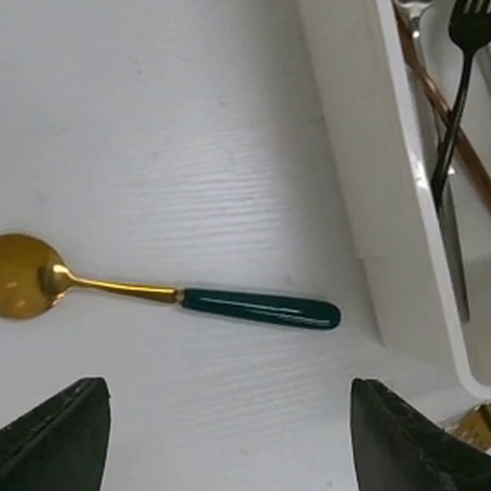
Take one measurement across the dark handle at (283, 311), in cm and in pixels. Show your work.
True span ~ 8.4 cm
Opposite edges: (181, 299), (340, 318)
Span in pixels = sqrt((340 - 181)**2 + (318 - 299)**2) = 160 px
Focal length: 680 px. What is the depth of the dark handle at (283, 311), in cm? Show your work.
Depth = focal length * true span / span in pixels = 680 * 8.4 / 160 = 35.7 cm
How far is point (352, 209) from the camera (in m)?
0.35
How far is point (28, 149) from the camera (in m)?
0.33
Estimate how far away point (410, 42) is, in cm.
36.0
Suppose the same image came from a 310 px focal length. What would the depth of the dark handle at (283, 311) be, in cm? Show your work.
Depth = focal length * true span / span in pixels = 310 * 8.4 / 160 = 16.3 cm
